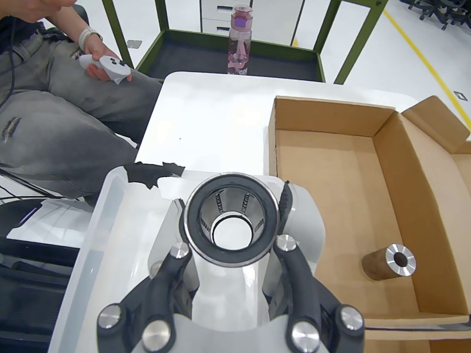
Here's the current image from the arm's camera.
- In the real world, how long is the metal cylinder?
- Maybe 6.1 cm.
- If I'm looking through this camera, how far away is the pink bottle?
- It's about 62.9 cm away.
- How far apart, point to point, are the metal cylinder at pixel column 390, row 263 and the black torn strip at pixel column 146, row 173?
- Estimated: 29.7 cm.
